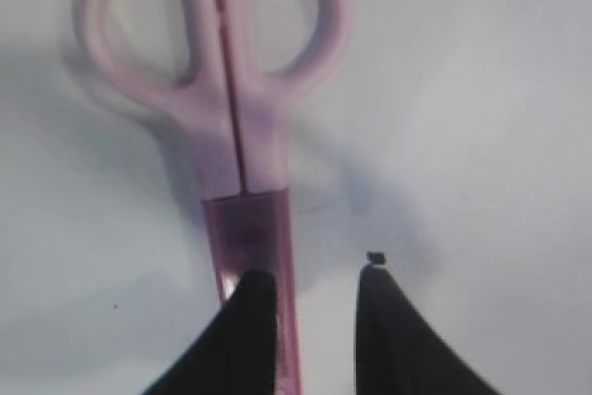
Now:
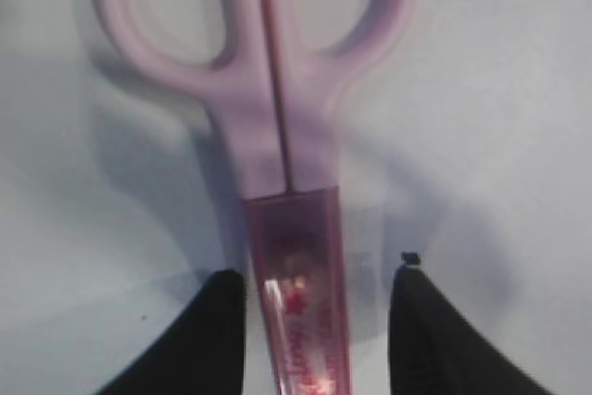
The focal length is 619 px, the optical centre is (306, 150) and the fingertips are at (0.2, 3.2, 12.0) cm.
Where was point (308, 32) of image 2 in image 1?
[261, 55]
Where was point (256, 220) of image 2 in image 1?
[215, 218]
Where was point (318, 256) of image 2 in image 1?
[269, 248]
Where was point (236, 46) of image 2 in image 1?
[198, 67]
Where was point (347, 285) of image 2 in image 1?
[295, 270]
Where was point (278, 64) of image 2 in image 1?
[234, 84]
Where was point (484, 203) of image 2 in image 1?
[414, 194]
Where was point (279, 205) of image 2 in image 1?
[235, 204]
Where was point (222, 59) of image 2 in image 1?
[186, 78]
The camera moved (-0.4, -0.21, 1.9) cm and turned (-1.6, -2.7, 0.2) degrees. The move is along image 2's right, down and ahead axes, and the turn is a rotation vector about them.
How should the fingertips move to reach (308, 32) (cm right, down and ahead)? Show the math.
In image 1: (261, 55)
Lens distortion: small, but there's too little parallax to triangulate reliably
Depth ~ 11.2 cm
Right of the camera = (x - centre x) * depth / focal length = (308 - 306) * 11.2 / 619 = 0.0 cm
Down from the camera = (y - centre y) * depth / focal length = (32 - 150) * 11.2 / 619 = -2.1 cm
Offset = (right, down, depth) - fingertips = (0.0, -2.1, 11.2) - (0.2, 3.2, 12.0) = (-0.2, -5.3, -0.8) cm
Between the fingers? no
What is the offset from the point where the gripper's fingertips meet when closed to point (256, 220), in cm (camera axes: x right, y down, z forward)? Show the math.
In image 1: (215, 218)
Lens distortion: small
Without the rotation = (215, 218) rotated by (1.6, 2.7, -0.2) degrees = (245, 200)
Shift in y = 200 - 220 = -20 px
Pixels from centre = 200 - 150 = 50 px
Depth = (focal length * move down - pixels from centre * move ahead) / shift = (619 * (-0.21) - 50 * 1.9) / (-20) = (-129.99 - 95) / (-20) = -224.99 / (-20) = 11.2 cm
Right of the camera = (x - centre x) * depth / focal length = (256 - 306) * 11.2 / 619 = -0.9 cm
Down from the camera = (y - centre y) * depth / focal length = (220 - 150) * 11.2 / 619 = 1.3 cm
Offset = (right, down, depth) - fingertips = (-0.9, 1.3, 11.2) - (0.2, 3.2, 12.0) = (-1.1, -1.9, -0.8) cm
Between the fingers? no
